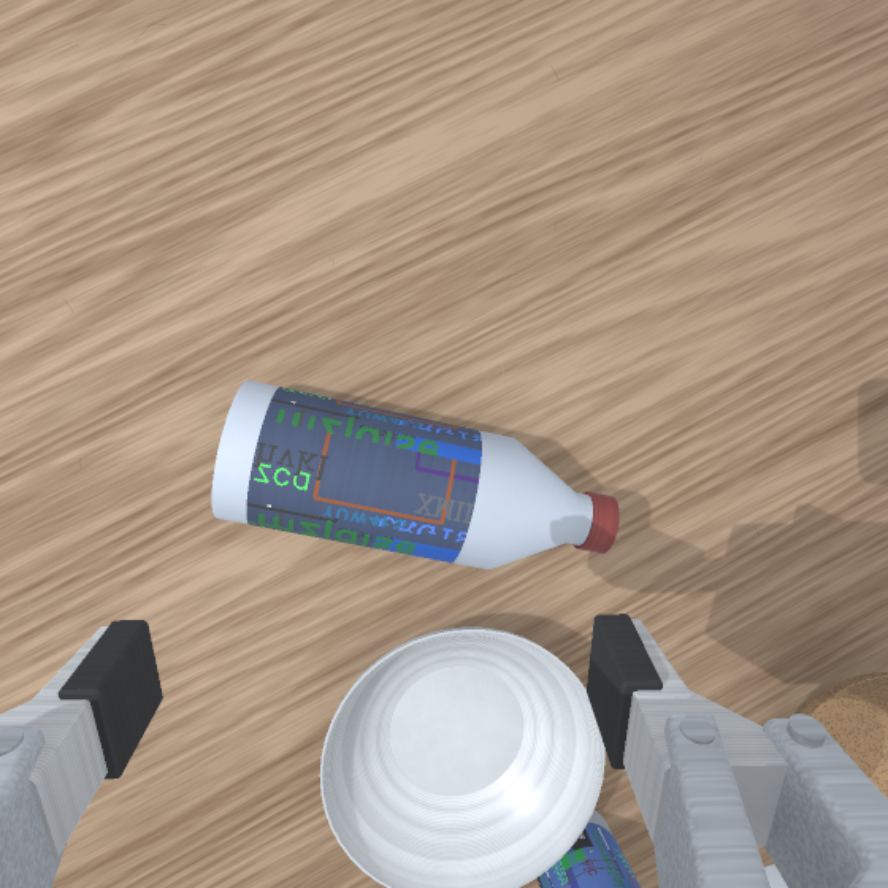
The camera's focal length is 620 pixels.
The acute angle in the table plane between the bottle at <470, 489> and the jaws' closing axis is 13 deg.
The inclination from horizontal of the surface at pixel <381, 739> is 29 deg.
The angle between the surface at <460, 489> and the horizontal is 13 deg.
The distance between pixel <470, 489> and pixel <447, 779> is 18.8 centimetres.
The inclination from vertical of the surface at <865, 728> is 90 deg.
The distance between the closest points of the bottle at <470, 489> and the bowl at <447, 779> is 3.1 centimetres.
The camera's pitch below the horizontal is 82 deg.
